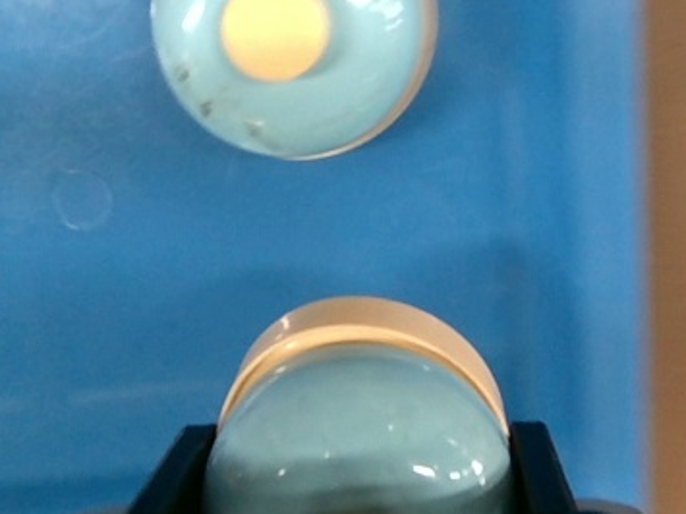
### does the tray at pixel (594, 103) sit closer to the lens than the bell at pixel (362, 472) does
No

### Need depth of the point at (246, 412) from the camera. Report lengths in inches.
Around 5.6 in.

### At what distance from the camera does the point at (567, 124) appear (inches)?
Roughly 6.3 in.

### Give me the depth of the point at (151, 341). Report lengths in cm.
I'd estimate 21.6 cm.

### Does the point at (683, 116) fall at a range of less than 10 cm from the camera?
No

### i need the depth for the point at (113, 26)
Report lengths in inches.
Somewhere near 7.3 in.

